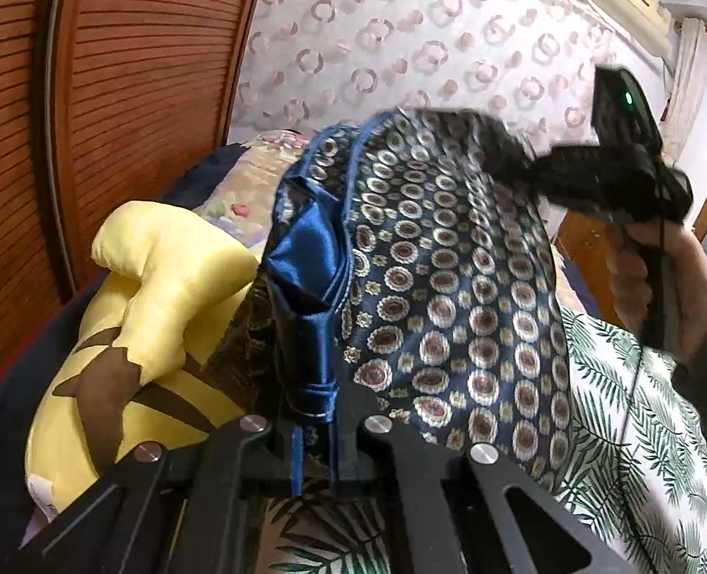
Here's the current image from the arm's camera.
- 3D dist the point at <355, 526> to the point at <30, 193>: 626 mm
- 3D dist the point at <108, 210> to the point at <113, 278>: 369 mm
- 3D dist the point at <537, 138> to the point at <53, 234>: 2347 mm
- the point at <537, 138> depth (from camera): 1791 mm
